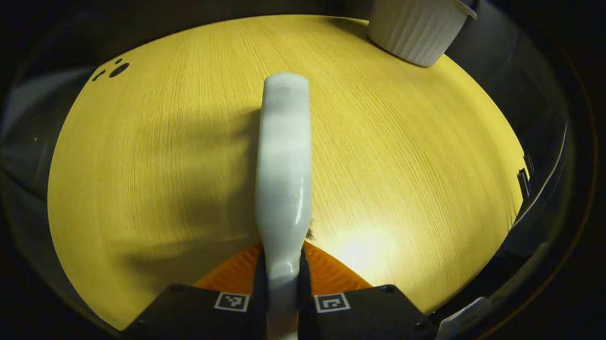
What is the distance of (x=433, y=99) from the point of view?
0.226m

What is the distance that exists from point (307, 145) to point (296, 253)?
0.261 feet

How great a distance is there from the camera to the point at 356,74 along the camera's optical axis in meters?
0.219

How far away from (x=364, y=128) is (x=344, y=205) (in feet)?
0.301

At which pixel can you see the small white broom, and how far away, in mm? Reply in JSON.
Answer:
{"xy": [283, 164], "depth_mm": 115}

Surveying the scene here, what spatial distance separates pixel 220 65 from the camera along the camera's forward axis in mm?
205

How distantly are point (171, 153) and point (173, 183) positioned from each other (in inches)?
1.41

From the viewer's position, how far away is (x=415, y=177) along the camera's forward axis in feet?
0.571

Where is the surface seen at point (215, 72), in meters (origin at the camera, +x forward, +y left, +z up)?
(0.198, 0.111, 0.144)

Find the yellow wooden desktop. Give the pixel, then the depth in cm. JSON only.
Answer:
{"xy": [160, 164], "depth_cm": 15.0}

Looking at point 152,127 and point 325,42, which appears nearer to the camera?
point 152,127

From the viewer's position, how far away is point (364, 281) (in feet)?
0.292

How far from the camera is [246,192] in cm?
15.1

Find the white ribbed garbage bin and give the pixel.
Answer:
(414,18)

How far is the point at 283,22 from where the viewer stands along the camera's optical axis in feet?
0.897

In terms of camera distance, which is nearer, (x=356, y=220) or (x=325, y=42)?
(x=356, y=220)

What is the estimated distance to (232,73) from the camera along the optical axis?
0.200 metres

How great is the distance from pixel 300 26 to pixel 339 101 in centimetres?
24.3

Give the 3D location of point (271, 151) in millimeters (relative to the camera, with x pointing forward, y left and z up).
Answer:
(117, 19, 13)
